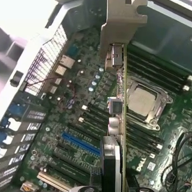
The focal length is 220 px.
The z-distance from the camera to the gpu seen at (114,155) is 13.3 centimetres.
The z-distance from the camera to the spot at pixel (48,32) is 27.6 centimetres.
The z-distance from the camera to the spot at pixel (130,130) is 38.5 centimetres.
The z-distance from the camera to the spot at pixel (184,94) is 39.0 centimetres.
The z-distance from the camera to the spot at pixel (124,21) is 12.3 centimetres.
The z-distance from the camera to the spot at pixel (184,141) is 37.0 centimetres.
